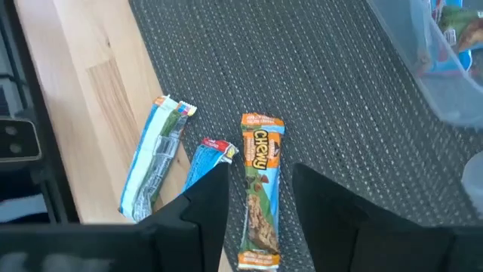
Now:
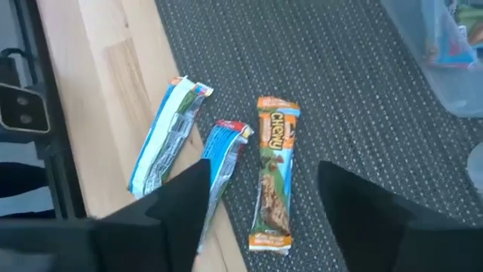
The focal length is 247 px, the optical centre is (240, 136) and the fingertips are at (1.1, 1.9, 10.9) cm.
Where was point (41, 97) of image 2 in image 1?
[30, 123]
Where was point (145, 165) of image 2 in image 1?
[133, 188]
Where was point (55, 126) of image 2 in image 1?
[46, 149]
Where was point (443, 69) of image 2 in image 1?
[435, 78]
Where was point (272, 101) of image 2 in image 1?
[255, 118]
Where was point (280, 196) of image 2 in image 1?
[266, 216]
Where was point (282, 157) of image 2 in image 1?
[267, 177]
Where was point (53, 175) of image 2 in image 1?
[50, 198]
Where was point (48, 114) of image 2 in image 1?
[39, 139]
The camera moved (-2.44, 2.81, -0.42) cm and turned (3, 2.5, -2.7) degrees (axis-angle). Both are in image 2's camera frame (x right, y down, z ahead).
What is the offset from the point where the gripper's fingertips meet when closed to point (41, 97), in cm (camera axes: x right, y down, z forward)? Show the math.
In image 1: (30, 123)
Lens distortion: small
Without the rotation = (30, 123) rotated by (-3, -2.5, 2.7) degrees = (12, 125)
Shift in x = 12 − 41 = -29 px
Pixels from centre = 12 − 240 = -228 px
Depth = (focal length × move right − pixels from centre × move ahead) / shift = (247 × (-2.44) − (-228) × (-0.42)) / (-29) = (-602.68 − 95.76) / (-29) = -698.44 / (-29) = 24.1 cm
Right of the camera ≈ -19.8 cm
Down from the camera ≈ -3.8 cm
Offset = (right, down, depth) − fingertips = (-19.8, -3.8, 24.1) − (1.1, 1.9, 10.9) = (-20.9, -5.7, 13.2) cm
Would the fingertips close on that exact spot? no
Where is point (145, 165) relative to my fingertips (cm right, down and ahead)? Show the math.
In image 1: (133, 188)
Lens distortion: small
Without the rotation = (133, 188) rotated by (-3, -2.5, 2.7) degrees = (116, 197)
Shift in y = 197 − 165 = 32 px
Pixels from centre = 197 − 136 = 61 px
Depth = (focal length × move down − pixels from centre × move ahead) / shift = (247 × 2.81 − 61 × (-0.42)) / 32 = (694.07 − (-25.62)) / 32 = 719.69 / 32 = 22.5 cm
Right of the camera = (x − centre x) × depth / focal length = (145 − 240) × 22.5 / 247 = -8.7 cm
Down from the camera = (y − centre y) × depth / focal length = (165 − 136) × 22.5 / 247 = 2.6 cm
Offset = (right, down, depth) − fingertips = (-8.7, 2.6, 22.5) − (1.1, 1.9, 10.9) = (-9.8, 0.7, 11.6) cm
Would the fingertips close on that exact spot? no
